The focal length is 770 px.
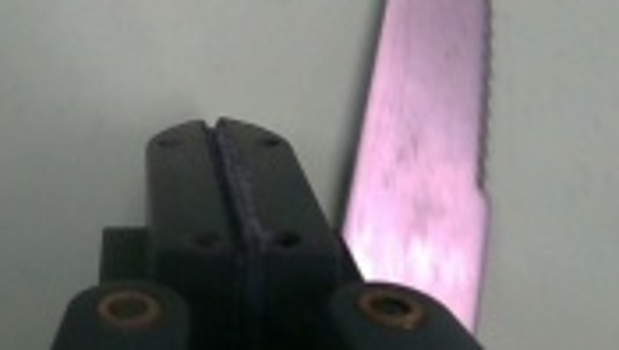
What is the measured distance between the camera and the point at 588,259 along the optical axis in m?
0.121

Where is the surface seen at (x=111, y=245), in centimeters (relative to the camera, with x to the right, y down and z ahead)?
(-2.2, 0.8, 8.2)

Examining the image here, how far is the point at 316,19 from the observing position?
0.119 metres

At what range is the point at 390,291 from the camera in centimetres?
7.7

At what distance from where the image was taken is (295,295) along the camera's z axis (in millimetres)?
77

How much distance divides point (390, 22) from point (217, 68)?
27 millimetres

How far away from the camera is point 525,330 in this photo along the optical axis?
0.390 feet

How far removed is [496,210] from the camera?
0.393 ft

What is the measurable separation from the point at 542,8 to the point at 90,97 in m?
0.069

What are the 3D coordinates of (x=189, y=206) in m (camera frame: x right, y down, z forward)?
(-0.013, 0.003, 0.080)

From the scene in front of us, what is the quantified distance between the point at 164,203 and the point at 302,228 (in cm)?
1.5

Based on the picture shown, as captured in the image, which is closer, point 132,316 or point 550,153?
point 132,316

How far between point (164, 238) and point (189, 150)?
0.018 metres

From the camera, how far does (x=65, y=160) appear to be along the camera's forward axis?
0.112m

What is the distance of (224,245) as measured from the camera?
0.248 feet

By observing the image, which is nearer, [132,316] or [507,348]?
[132,316]

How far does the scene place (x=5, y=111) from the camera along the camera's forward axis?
0.365ft

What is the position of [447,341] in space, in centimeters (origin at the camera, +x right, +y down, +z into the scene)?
(1.1, 1.4, 7.1)

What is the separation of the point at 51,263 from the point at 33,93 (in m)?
0.026
